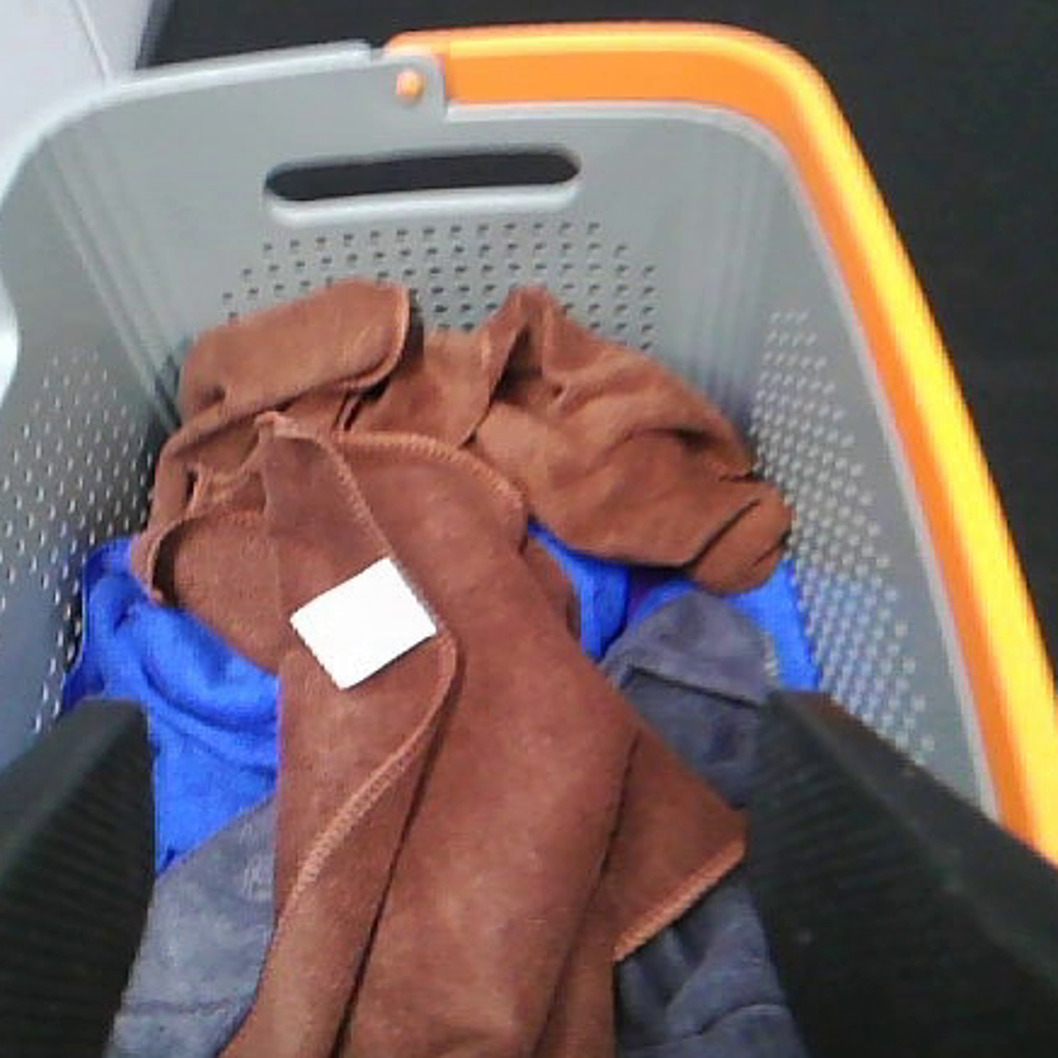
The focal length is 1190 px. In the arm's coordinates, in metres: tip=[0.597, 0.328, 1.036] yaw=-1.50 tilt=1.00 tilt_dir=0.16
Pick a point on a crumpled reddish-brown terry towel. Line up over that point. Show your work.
Crumpled reddish-brown terry towel: pixel (475, 788)
Where the gripper would land: below the image
Gap right in the image ≈ -0.012 m
Gap up in the image ≈ 0.077 m
Image right, in the arm's axes = (cos(yaw), sin(yaw)) = (cos(-1.50), sin(-1.50)) = (0.071, -0.997)
Image up, in the arm's axes = (-sin(yaw), cos(yaw)) = (0.997, 0.071)
Move = gap right * image right + gap up * image up = -0.012 * (0.071, -0.997) + 0.077 * (0.997, 0.071) = (0.076, 0.017) m
Goal = tip + move = (0.597, 0.328) + (0.076, 0.017) = (0.673, 0.345) m
Distance to move = sqrt(0.076^2 + 0.017^2) = 0.078 m
Lined up before the move (within 0.02 m)? 0.078 >= 0.02, so no
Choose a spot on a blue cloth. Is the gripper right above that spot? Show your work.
Blue cloth: pixel (197, 715)
Where the gripper would land: below the image
Gap right in the image ≈ -0.100 m
Gap up in the image ≈ 0.112 m
Image right, in the arm's axes = (cos(yaw), sin(yaw)) = (cos(-1.50), sin(-1.50)) = (0.071, -0.997)
Image up, in the arm's axes = (-sin(yaw), cos(yaw)) = (0.997, 0.071)
Move = gap right * image right + gap up * image up = -0.100 * (0.071, -0.997) + 0.112 * (0.997, 0.071) = (0.105, 0.108) m
Goal = tip + move = (0.597, 0.328) + (0.105, 0.108) = (0.702, 0.436) m
Distance to move = sqrt(0.105^2 + 0.108^2) = 0.151 m
Lined up (within 0.02 m)? 0.151 >= 0.02, so no
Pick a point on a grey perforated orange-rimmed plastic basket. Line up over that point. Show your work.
Grey perforated orange-rimmed plastic basket: pixel (884, 253)
Where the gripper would land: below the image
Gap right in the image ≈ 0.103 m
Gap up in the image ≈ 0.185 m
Image right, in the arm's axes = (cos(yaw), sin(yaw)) = (cos(-1.50), sin(-1.50)) = (0.071, -0.997)
Image up, in the arm's axes = (-sin(yaw), cos(yaw)) = (0.997, 0.071)
Move = gap right * image right + gap up * image up = 0.103 * (0.071, -0.997) + 0.185 * (0.997, 0.071) = (0.192, -0.090) m
Goal = tip + move = (0.597, 0.328) + (0.192, -0.090) = (0.789, 0.238) m
Distance to move = sqrt(0.192^2 + (-0.090)^2) = 0.212 m
Lined up before the move (within 0.02 m)? 0.212 >= 0.02, so no
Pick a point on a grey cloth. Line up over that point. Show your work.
Grey cloth: pixel (703, 669)
Where the gripper would land: below the image
Gap right in the image ≈ 0.059 m
Gap up in the image ≈ 0.127 m
Image right, in the arm's axes = (cos(yaw), sin(yaw)) = (cos(-1.50), sin(-1.50)) = (0.071, -0.997)
Image up, in the arm's axes = (-sin(yaw), cos(yaw)) = (0.997, 0.071)
Move = gap right * image right + gap up * image up = 0.059 * (0.071, -0.997) + 0.127 * (0.997, 0.071) = (0.131, -0.050) m
Goal = tip + move = (0.597, 0.328) + (0.131, -0.050) = (0.728, 0.278) m
Distance to move = sqrt(0.131^2 + (-0.050)^2) = 0.140 m
Lined up before the move (within 0.02 m)? 0.140 >= 0.02, so no
